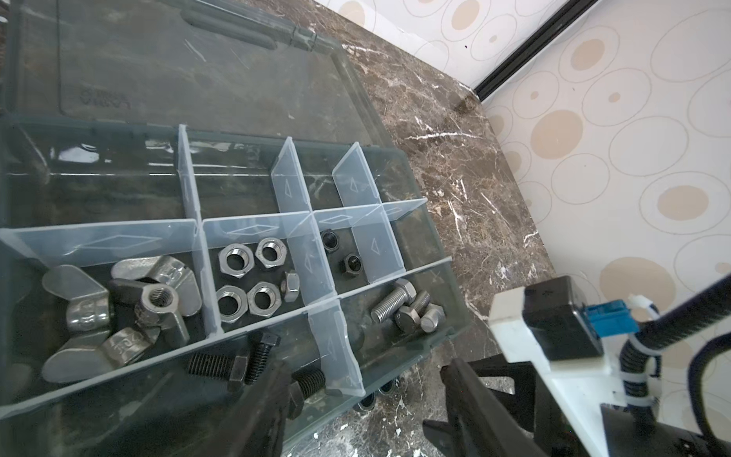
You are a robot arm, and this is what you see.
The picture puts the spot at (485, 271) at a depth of 0.406 m.
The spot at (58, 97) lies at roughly 0.186 m from the camera.
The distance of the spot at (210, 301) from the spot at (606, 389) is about 0.227 m.
